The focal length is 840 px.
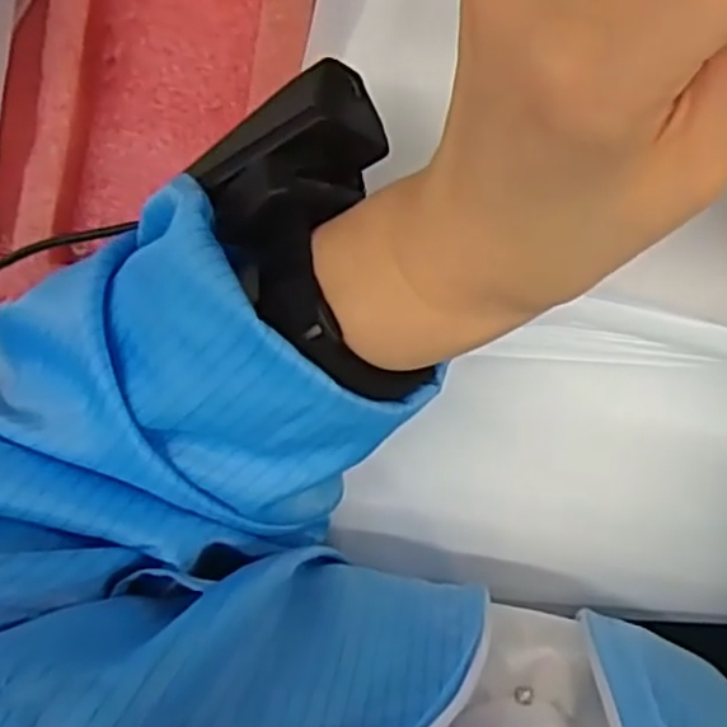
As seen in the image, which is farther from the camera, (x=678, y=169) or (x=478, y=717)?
(x=478, y=717)

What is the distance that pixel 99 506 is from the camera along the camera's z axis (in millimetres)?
261

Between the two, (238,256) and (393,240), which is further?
(238,256)

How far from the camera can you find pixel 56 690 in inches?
7.51

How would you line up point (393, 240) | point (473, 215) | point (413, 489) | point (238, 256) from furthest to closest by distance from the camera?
1. point (413, 489)
2. point (238, 256)
3. point (393, 240)
4. point (473, 215)

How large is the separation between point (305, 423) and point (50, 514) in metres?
0.08

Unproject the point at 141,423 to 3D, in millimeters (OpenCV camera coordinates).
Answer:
(-65, 17, 255)

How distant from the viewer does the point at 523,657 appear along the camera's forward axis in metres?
0.27

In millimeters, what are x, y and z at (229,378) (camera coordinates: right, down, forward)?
(-36, 3, 237)

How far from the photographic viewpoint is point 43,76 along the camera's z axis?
334mm

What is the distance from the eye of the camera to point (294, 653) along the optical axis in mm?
261

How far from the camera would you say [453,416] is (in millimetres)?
372

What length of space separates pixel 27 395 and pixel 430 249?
14.4cm

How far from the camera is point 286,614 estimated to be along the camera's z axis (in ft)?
0.93

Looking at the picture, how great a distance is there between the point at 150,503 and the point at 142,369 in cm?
4.5

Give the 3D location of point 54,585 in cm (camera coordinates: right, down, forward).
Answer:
(-8.3, 5.9, 23.9)

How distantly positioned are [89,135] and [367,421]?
0.19 m

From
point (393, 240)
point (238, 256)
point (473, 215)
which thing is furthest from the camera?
point (238, 256)

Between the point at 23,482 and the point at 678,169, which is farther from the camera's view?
the point at 23,482

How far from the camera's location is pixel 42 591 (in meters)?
0.24

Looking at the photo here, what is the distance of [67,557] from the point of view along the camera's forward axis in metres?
0.24

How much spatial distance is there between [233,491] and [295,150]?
0.354ft

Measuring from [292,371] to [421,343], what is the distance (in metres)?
0.04
